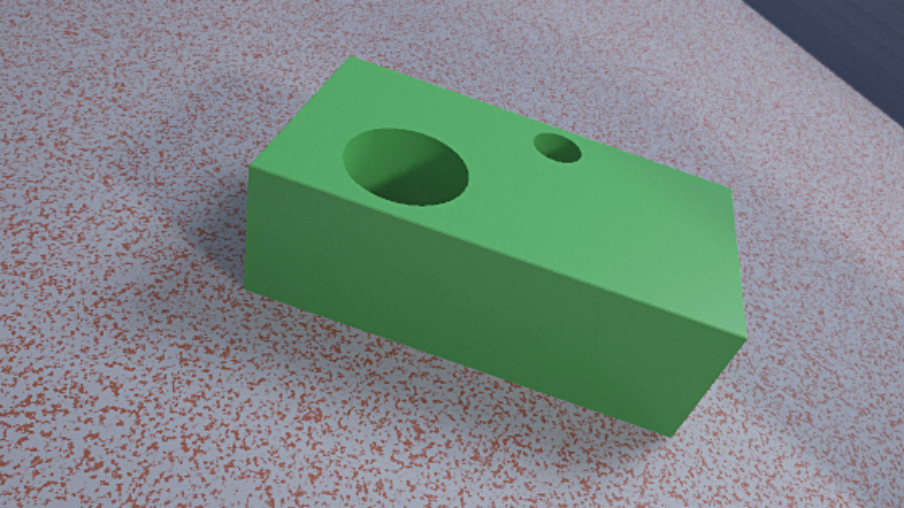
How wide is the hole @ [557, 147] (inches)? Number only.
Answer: 0.8
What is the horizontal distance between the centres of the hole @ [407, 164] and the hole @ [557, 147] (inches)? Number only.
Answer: 2.7
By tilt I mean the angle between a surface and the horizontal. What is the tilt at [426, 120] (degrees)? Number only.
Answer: 0
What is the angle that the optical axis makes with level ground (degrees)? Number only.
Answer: 41
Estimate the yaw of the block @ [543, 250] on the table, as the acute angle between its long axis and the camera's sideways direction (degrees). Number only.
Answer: 15
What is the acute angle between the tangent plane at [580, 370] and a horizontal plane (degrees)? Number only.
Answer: 90
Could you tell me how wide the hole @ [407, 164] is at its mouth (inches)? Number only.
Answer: 1.8
